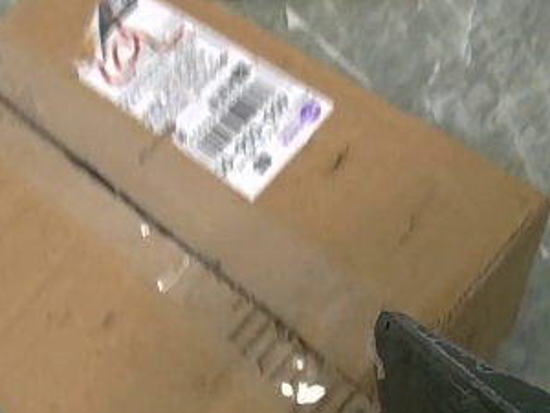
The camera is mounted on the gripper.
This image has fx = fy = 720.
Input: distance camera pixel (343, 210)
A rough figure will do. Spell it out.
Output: Two hundred sixty-four millimetres
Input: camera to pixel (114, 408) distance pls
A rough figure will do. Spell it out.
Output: Two hundred forty-seven millimetres
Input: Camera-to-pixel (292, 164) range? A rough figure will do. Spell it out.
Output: Two hundred seventy-seven millimetres
